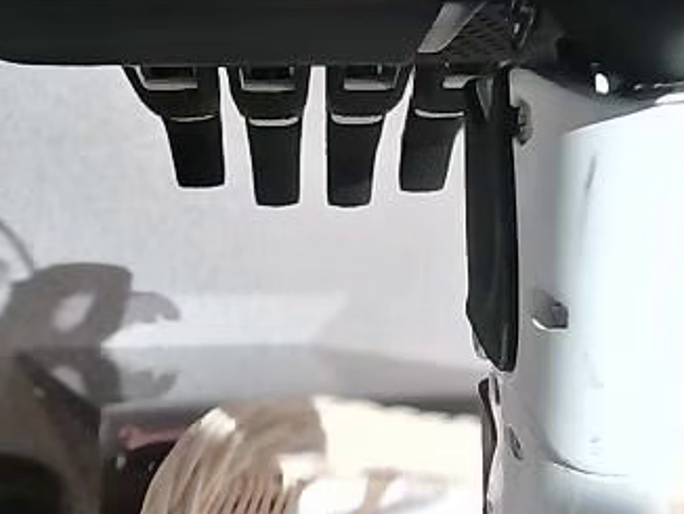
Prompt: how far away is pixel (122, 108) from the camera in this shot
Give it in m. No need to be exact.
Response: Roughly 0.59 metres.

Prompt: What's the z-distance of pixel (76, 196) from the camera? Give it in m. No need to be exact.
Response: Roughly 0.56 metres.

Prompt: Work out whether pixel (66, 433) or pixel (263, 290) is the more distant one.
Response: Pixel (263, 290).

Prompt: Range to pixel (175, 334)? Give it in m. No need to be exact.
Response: Roughly 0.58 metres.

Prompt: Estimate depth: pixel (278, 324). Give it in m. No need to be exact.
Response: Roughly 0.62 metres.

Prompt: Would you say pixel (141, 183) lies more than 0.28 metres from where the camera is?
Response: Yes.

